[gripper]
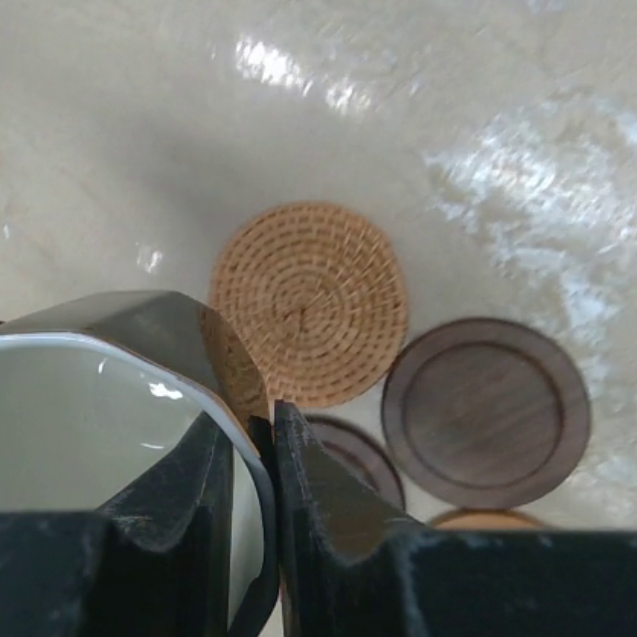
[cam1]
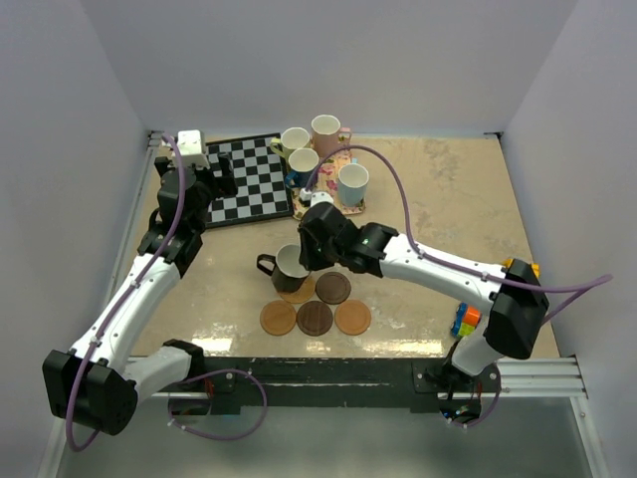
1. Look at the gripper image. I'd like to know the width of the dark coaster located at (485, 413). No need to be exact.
9cm, roughly.
